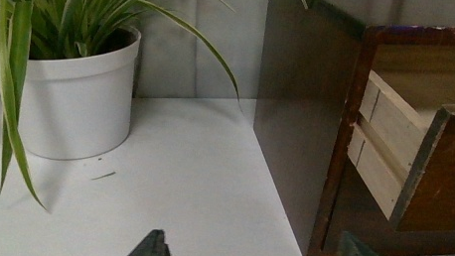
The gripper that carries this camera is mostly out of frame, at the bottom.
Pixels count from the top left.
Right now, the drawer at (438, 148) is 13.7 centimeters from the gripper tips.
